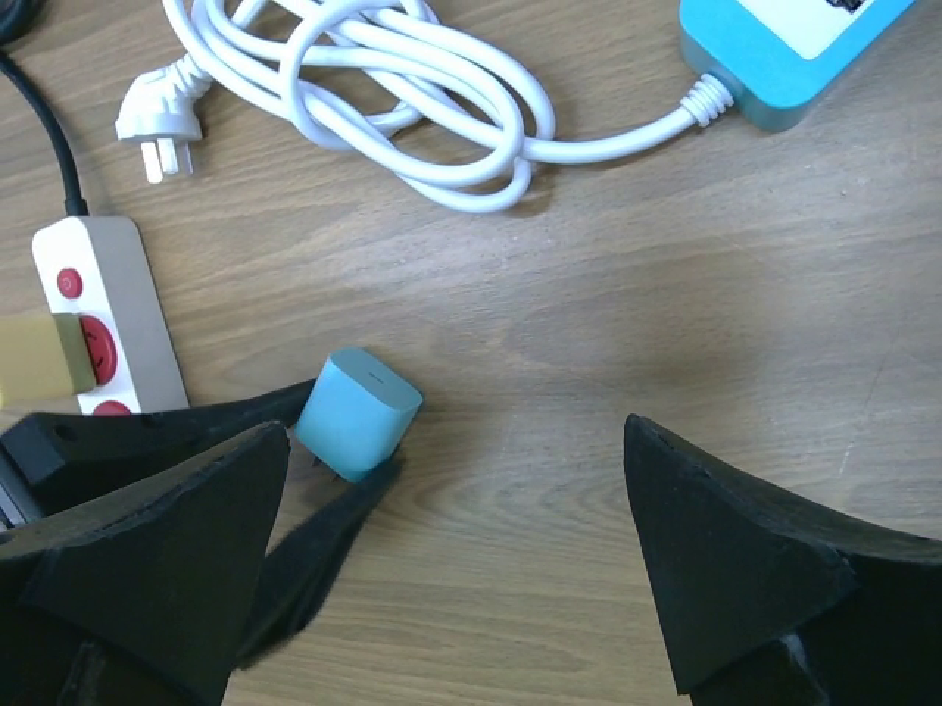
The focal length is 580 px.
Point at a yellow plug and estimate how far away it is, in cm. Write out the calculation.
Location: (37, 361)
Endpoints: (34, 314), (49, 399)
Apparent span = sqrt((49 - 34)^2 + (399 - 314)^2) = 86 px
Real span ≈ 4.1 cm
Distance = focal length * real span / apparent span = 580 * 4.1 / 86 = 27.7 cm
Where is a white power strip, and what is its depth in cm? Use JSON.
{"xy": [108, 303], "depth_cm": 28.4}
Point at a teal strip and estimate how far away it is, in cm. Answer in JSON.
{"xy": [780, 52], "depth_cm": 15.8}
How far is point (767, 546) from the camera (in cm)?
7.4
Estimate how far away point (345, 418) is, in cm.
24.3
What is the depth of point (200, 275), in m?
0.295
